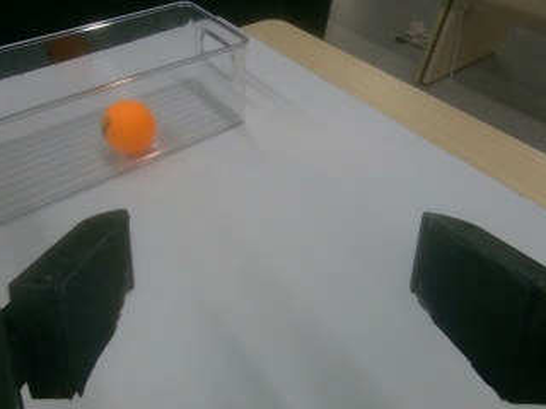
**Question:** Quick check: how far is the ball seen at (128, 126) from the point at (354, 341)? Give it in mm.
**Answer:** 202 millimeters

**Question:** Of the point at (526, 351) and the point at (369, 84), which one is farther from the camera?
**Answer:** the point at (369, 84)

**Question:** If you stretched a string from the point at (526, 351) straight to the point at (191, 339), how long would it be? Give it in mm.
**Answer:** 161 millimeters

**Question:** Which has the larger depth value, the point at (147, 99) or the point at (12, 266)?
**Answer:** the point at (147, 99)

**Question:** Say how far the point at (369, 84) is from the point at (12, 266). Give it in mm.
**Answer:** 379 millimeters

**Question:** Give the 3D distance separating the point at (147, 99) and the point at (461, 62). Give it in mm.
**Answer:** 1857 millimeters

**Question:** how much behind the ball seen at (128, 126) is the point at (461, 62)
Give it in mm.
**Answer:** 1495 millimeters

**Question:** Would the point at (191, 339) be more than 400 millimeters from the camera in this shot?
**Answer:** no

